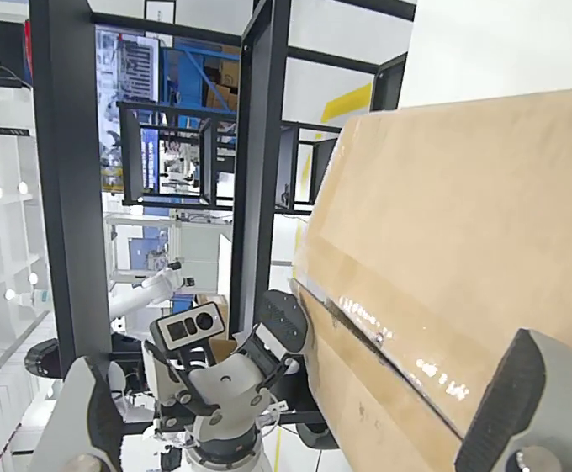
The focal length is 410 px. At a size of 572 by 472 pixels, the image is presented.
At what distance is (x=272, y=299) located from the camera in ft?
1.104

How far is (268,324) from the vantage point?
0.334 m

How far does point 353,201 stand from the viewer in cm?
29.0

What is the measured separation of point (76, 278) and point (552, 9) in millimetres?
746

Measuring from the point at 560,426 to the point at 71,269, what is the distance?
74.2cm

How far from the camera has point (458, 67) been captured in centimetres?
46.6

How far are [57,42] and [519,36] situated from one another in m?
0.621

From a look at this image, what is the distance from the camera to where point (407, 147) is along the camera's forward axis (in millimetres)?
233

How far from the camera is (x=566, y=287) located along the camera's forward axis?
12.0cm

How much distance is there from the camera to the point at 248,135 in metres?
0.933

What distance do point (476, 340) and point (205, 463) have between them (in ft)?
0.988

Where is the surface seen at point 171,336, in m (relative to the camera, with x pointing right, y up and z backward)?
(-0.106, -0.094, -0.368)

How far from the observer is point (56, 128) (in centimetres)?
65.4

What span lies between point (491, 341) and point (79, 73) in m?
0.837

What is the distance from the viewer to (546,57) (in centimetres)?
34.7

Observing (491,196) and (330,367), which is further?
(330,367)

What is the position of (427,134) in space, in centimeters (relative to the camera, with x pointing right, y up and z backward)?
(7.2, 5.1, -21.7)

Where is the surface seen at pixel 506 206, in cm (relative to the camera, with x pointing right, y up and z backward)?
(8.4, 1.1, -15.3)

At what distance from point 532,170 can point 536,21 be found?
0.300 meters
